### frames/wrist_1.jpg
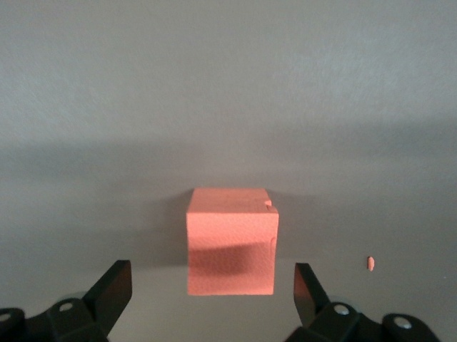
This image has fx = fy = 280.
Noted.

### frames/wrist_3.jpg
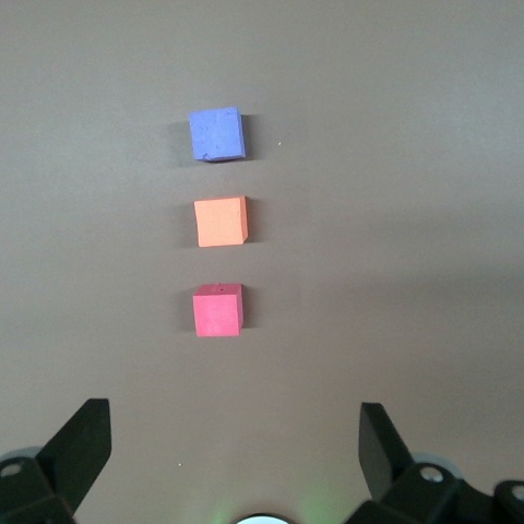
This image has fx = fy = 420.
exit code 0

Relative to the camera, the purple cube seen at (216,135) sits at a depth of 53.1 centimetres.
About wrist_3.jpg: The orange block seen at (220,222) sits 40.7 centimetres from the gripper's fingertips.
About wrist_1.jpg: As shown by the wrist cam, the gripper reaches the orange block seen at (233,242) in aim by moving up.
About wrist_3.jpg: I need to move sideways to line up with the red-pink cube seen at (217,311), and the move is 5.1 centimetres to the left.
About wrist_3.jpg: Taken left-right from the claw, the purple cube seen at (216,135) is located 4.8 centimetres to the left.
